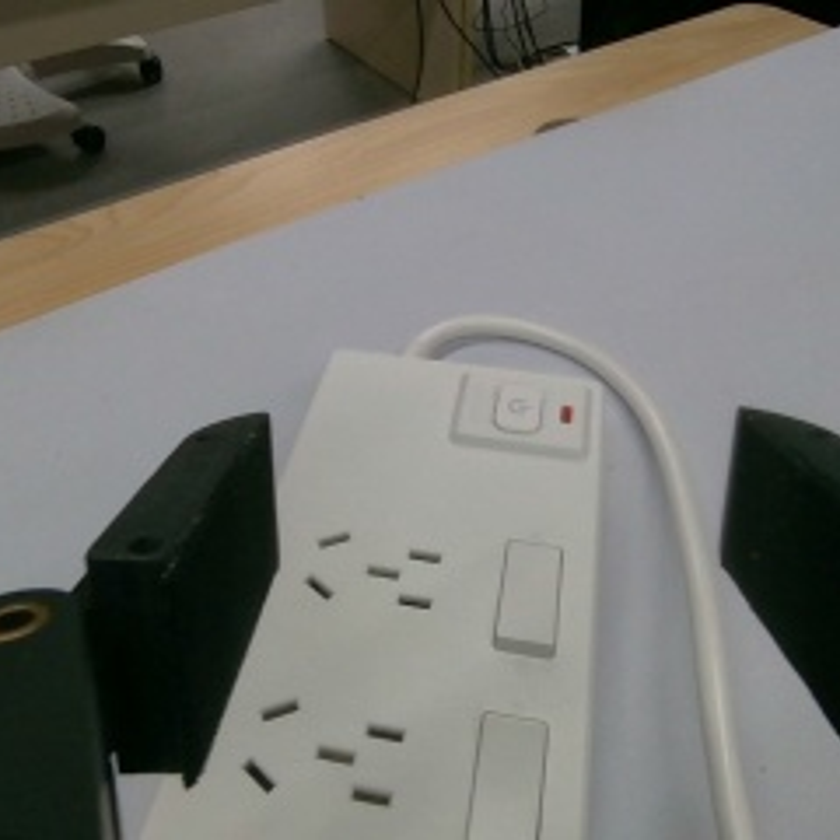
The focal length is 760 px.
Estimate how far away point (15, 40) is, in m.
1.15
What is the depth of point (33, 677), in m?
0.06
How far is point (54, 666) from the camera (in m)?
0.06
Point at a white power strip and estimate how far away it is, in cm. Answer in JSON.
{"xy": [407, 726], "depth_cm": 16.0}
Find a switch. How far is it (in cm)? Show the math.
Pixel: (516, 736)
Edge pixels: (477, 775), (540, 781)
Size in pixels = sqrt((540 - 477)**2 + (781 - 775)**2) = 63 px
True size ~ 1.3 cm
Distance from the camera = focal length * true size / size in pixels = 760 * 1.3 / 63 = 15.7 cm
